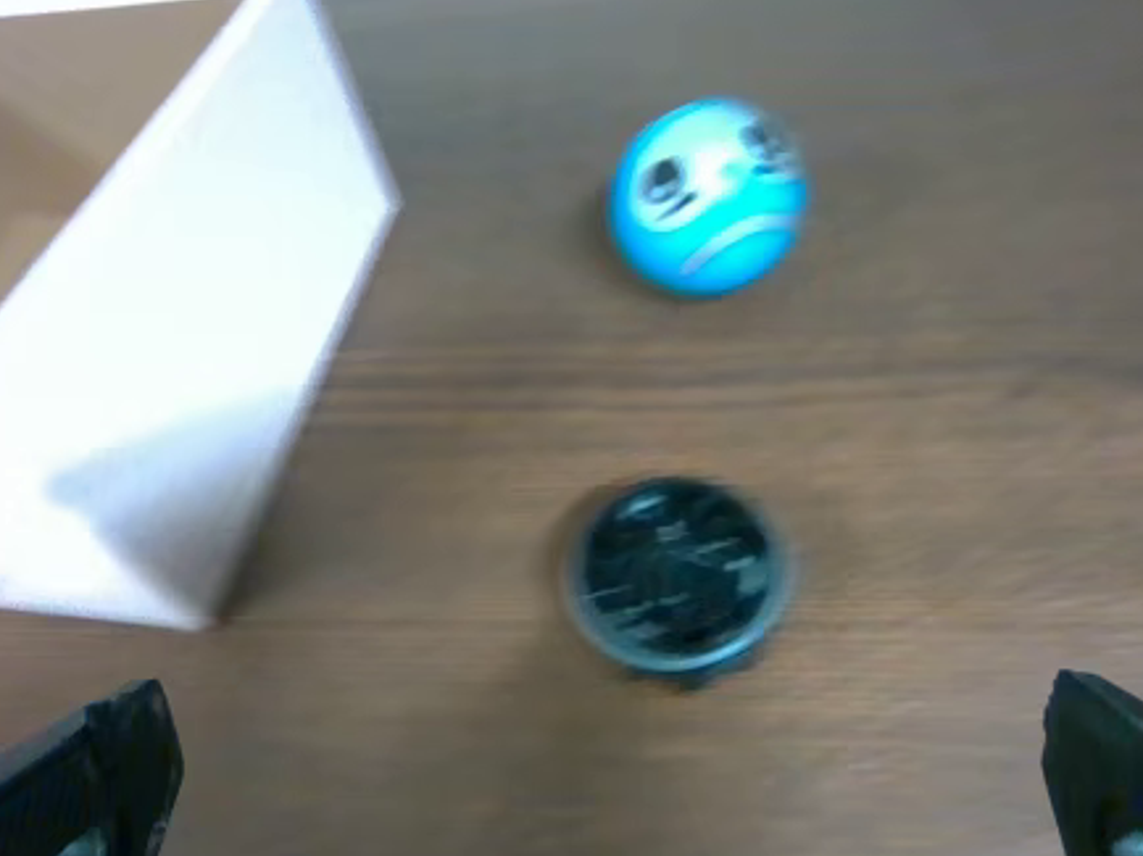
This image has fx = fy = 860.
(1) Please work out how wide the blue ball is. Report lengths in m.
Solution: 0.062 m
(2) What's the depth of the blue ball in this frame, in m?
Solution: 0.251 m
